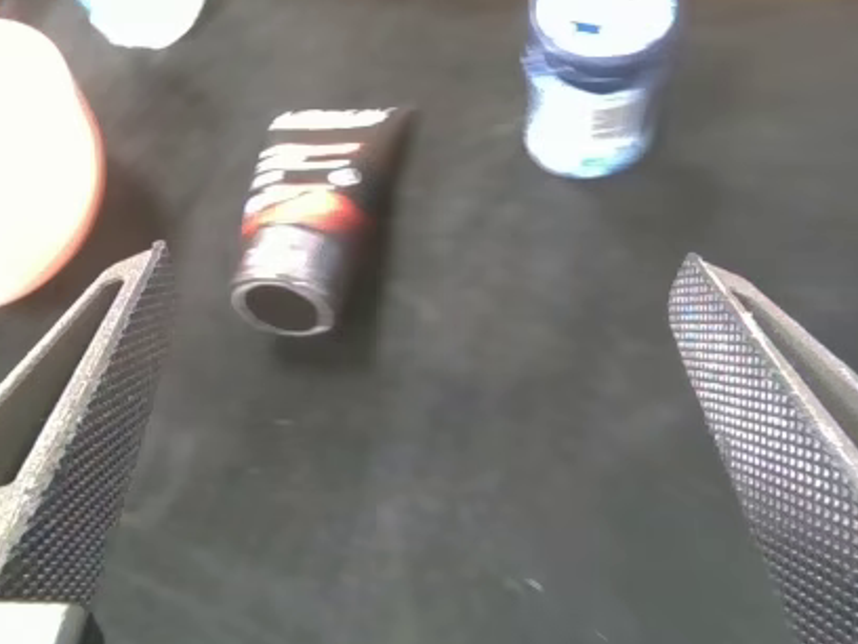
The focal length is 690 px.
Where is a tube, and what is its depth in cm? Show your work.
Location: (331, 150)
Edge pixels: (248, 192), (370, 231)
Size in pixels = sqrt((370 - 248)^2 + (231 - 192)^2) = 128 px
Physical size ≈ 5.8 cm
Depth = focal length * physical size / size in pixels = 690 * 5.8 / 128 = 31.3 cm
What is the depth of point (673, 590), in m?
0.248
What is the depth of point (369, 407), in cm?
29.8
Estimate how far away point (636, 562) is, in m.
0.254
